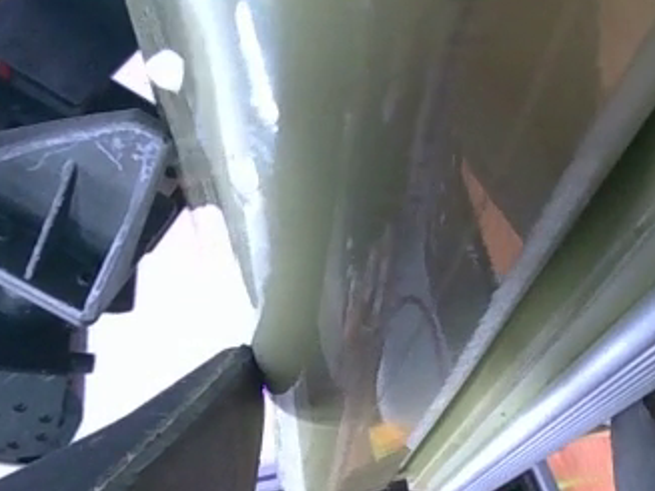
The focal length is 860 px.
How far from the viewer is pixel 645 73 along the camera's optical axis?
0.067 metres

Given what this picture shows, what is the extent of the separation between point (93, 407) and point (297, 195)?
88.8 centimetres

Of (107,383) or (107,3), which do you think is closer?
(107,3)

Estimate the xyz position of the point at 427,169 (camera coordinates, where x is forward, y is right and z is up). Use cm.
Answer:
(7.7, 0.9, 0.7)

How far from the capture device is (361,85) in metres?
0.069

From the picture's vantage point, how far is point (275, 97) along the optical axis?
74 millimetres

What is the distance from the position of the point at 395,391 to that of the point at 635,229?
5.5 centimetres

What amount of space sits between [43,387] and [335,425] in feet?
1.044

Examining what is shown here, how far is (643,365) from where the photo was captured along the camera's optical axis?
9.9 cm

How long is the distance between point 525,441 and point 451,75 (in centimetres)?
7.9

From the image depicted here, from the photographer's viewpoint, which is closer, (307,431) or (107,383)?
(307,431)

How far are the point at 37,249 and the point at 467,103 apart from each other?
0.241 metres

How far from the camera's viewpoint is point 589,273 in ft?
0.301

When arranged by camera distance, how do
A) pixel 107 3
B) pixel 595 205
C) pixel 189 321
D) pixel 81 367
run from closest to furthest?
1. pixel 595 205
2. pixel 107 3
3. pixel 81 367
4. pixel 189 321

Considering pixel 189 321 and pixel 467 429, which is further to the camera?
pixel 189 321

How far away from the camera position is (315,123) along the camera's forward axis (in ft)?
0.243

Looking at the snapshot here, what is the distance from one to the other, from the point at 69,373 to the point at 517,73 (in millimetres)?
389

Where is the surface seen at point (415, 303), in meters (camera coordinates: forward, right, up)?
(0.100, 0.011, -0.007)

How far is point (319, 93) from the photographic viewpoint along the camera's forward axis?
7.1 cm

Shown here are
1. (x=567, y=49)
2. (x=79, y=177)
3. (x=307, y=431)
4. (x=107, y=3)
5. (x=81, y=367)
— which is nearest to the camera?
(x=567, y=49)

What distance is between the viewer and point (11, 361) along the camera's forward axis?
0.413m

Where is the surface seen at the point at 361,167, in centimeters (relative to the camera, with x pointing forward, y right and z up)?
(7.7, 0.3, 0.7)

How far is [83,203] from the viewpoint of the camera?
280mm
